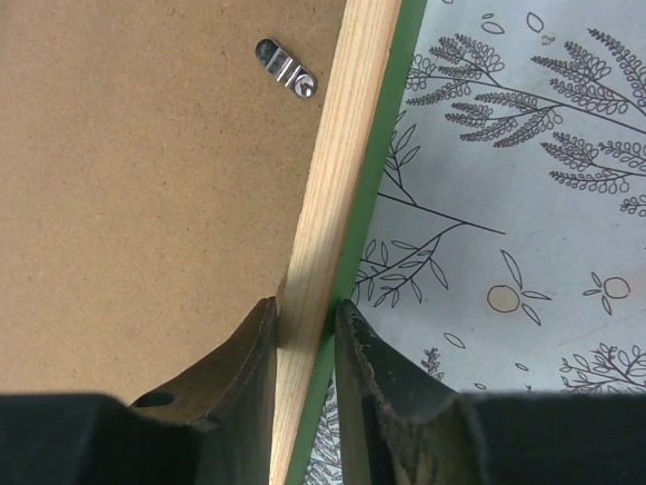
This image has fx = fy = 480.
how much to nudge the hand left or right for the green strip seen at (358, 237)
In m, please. The horizontal offset in the image from the tool tip to the green strip seen at (358, 237) is 0.016 m right.
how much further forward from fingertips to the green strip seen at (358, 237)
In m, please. Ignoring sideways offset, the green strip seen at (358, 237) is ahead of the fingertips along the tool axis by 0.014 m.
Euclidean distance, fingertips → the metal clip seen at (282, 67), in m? Distance from the claw tips to the metal clip seen at (282, 67) is estimated at 0.074 m.
